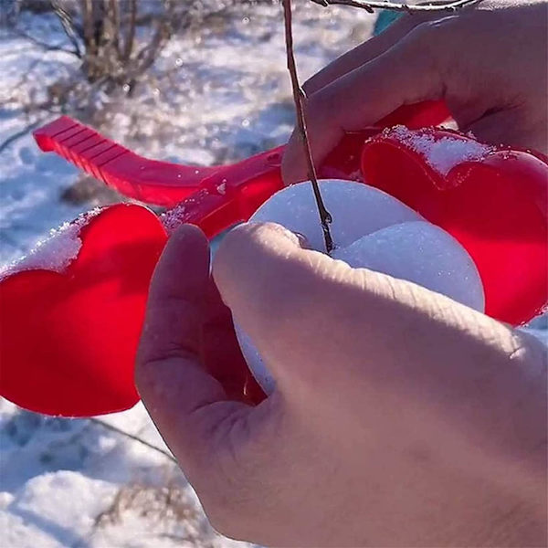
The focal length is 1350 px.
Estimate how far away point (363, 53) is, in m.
0.52
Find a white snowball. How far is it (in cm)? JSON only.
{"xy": [370, 244], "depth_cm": 36.9}
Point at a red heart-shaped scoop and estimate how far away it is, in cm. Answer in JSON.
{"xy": [475, 207], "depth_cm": 40.8}
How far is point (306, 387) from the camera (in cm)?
32.4
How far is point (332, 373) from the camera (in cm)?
31.9
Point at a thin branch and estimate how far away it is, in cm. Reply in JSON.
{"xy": [133, 437], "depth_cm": 69.6}
